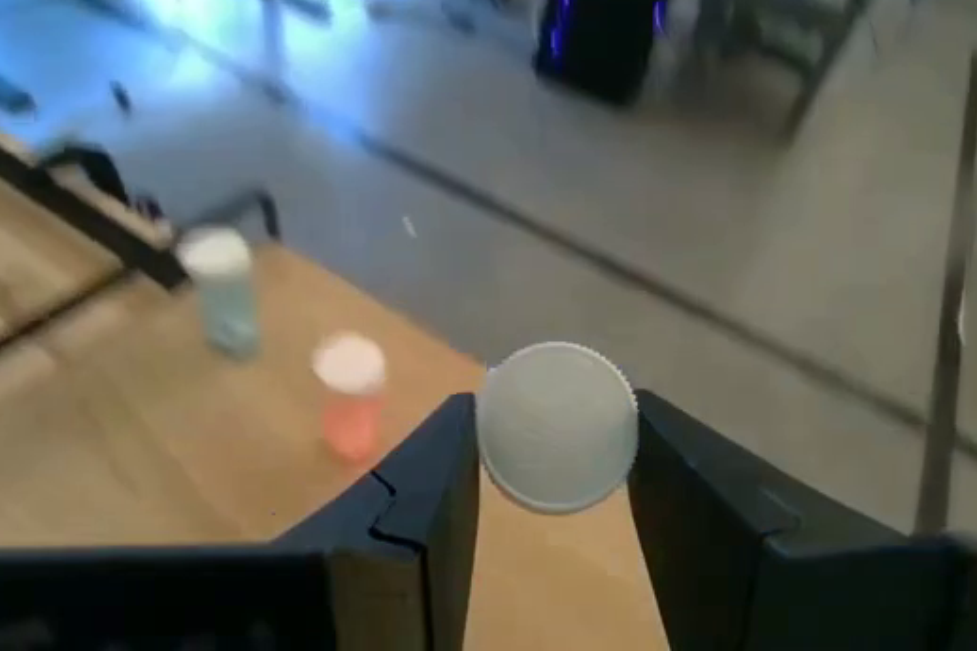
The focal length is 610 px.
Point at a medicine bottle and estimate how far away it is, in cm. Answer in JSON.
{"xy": [557, 425], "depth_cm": 9.3}
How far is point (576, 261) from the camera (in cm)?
195.6
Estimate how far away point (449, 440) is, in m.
0.08
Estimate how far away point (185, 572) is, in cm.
3.5
